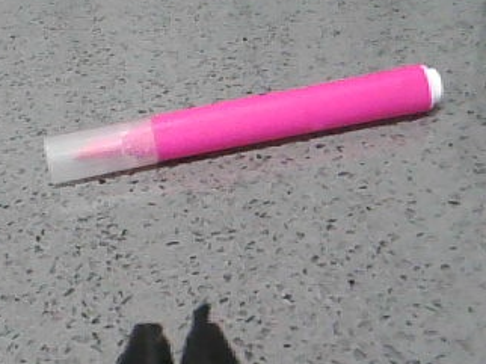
Input: How wide does the pen measure (millimeters)?
Output: 15
Input: What does the pen measure lengthwise (millimeters)?
Output: 130
